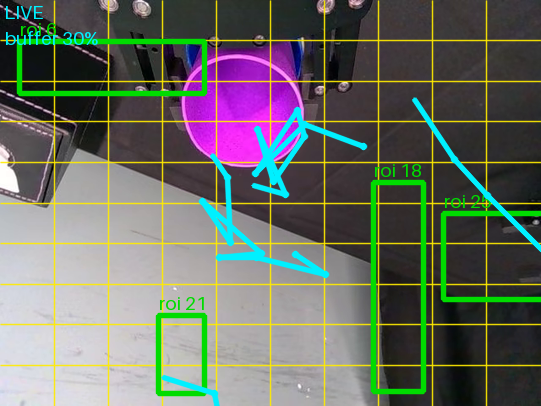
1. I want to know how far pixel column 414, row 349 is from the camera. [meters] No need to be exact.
0.74
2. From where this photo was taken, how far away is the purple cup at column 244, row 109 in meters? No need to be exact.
0.19
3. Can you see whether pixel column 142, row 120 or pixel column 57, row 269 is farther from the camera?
pixel column 57, row 269
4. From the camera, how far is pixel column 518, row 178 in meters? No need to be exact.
0.39
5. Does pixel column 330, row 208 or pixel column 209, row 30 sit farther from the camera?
pixel column 330, row 208
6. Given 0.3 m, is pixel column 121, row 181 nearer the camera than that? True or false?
False
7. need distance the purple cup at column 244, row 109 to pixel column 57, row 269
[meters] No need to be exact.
0.51
